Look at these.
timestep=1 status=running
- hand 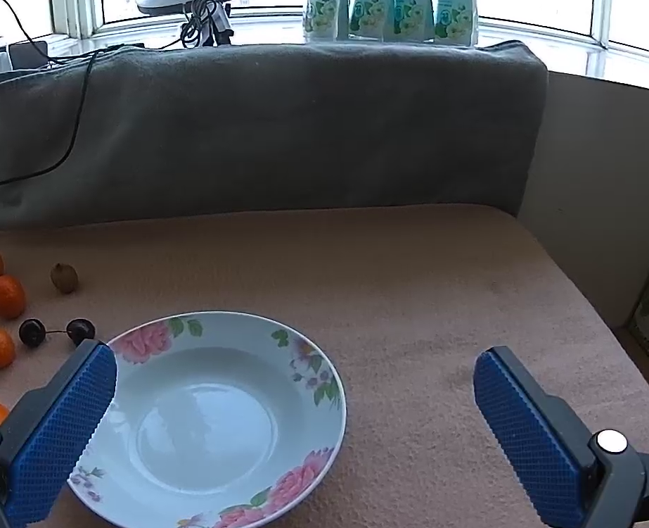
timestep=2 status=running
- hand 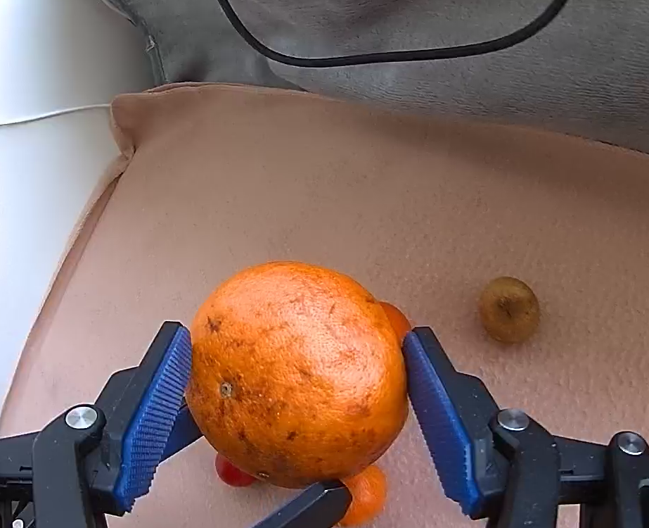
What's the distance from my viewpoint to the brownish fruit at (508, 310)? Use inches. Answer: 6.6
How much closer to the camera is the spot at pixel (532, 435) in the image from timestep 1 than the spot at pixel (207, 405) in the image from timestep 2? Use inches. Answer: 1.3
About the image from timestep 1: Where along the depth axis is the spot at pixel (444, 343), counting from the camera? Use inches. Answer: 12.9
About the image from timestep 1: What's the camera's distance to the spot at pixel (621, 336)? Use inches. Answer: 26.3
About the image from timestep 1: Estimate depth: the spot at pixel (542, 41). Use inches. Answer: 42.9
